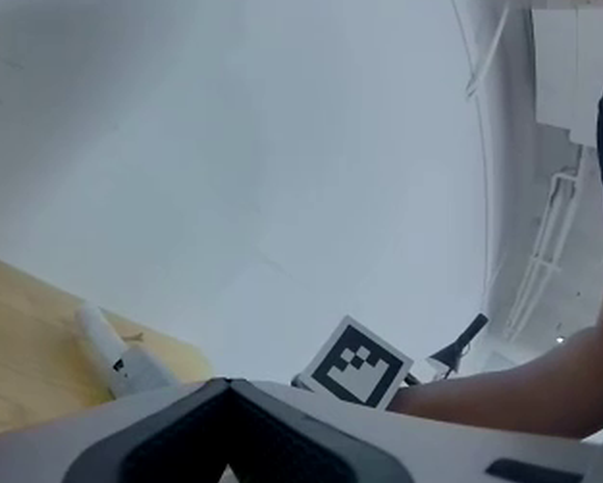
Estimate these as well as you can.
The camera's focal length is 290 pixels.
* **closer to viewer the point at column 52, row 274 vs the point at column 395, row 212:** the point at column 52, row 274
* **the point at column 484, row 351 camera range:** 549.0 cm
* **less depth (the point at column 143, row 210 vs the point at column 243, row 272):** the point at column 143, row 210
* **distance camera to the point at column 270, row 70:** 47.7 cm
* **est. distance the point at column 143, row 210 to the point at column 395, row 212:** 77.1 cm
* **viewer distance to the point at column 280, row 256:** 63.9 cm
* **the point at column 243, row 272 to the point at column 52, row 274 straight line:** 35.2 cm
